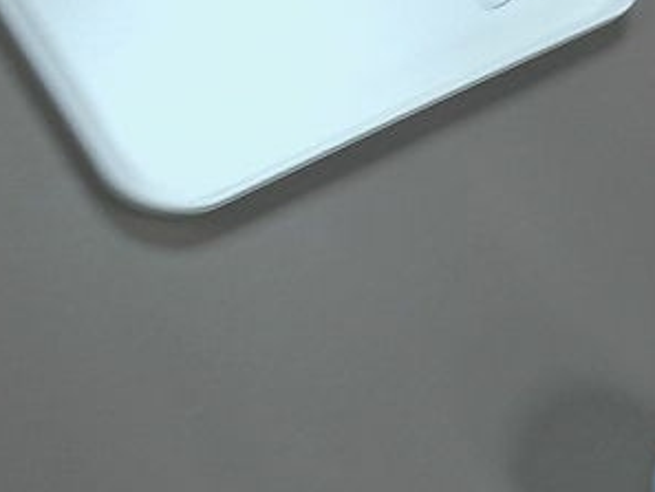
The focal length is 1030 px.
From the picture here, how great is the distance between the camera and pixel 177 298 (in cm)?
39.1

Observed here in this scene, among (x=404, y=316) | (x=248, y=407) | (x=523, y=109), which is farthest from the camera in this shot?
(x=523, y=109)

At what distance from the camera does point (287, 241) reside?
1.367ft

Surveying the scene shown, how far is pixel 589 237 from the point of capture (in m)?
0.46

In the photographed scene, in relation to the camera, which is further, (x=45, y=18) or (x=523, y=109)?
(x=523, y=109)

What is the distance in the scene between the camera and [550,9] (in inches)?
20.52

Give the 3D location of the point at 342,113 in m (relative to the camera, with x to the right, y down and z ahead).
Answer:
(0.007, -0.058, 0.454)

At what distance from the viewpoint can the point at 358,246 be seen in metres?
0.42

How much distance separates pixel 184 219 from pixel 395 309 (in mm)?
93

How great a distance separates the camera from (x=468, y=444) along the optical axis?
0.40 metres

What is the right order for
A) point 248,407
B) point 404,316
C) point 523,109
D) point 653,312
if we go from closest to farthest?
point 248,407
point 404,316
point 653,312
point 523,109

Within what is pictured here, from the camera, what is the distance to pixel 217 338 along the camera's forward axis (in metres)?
0.39

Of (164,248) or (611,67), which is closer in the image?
(164,248)

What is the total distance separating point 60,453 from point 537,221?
0.749 ft

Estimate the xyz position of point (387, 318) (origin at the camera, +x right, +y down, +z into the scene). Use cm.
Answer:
(2.4, 2.9, 41.3)

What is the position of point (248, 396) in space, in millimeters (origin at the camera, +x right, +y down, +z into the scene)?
(-30, 56, 380)

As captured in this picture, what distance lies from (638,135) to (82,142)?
0.26 m

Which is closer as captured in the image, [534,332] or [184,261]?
[184,261]

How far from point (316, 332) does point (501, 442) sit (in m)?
0.09

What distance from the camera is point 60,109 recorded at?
1.365 feet

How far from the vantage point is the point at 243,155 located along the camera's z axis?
0.43 meters

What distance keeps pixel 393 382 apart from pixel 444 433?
2.8 cm

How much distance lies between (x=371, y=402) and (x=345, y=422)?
0.55 inches
